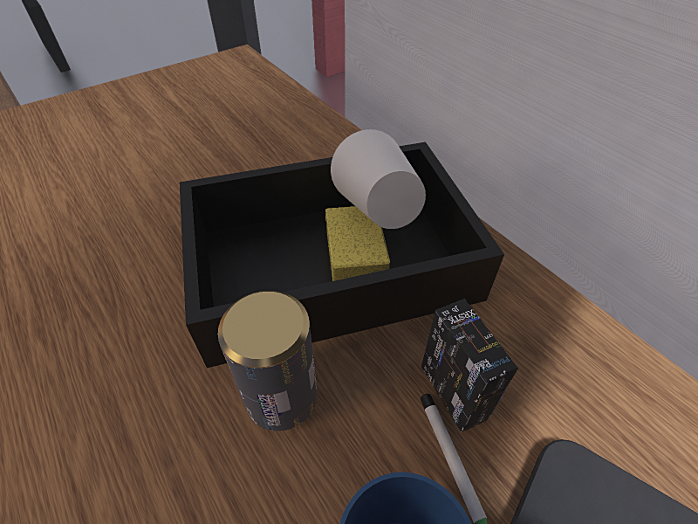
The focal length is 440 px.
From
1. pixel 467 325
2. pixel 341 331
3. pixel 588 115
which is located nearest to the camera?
pixel 467 325

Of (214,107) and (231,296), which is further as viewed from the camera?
(214,107)

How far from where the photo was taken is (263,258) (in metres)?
0.522

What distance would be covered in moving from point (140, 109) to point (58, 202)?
24.2 cm

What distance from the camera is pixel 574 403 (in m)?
0.408

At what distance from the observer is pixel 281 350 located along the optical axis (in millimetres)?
305

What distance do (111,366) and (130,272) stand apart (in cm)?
12.2

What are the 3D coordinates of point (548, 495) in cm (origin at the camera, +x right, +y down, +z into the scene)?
(15.6, 18.3, 34.7)

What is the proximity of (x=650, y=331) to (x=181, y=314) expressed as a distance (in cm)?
73.3

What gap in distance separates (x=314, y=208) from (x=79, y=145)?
1.317 ft

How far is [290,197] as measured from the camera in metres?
0.547

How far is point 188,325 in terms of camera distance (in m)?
0.376

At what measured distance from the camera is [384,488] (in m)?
0.301

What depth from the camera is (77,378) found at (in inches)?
16.66

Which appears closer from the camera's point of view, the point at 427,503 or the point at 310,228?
the point at 427,503

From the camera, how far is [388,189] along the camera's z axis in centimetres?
42.7

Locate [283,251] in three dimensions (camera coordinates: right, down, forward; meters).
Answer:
(-0.078, -0.013, 0.530)
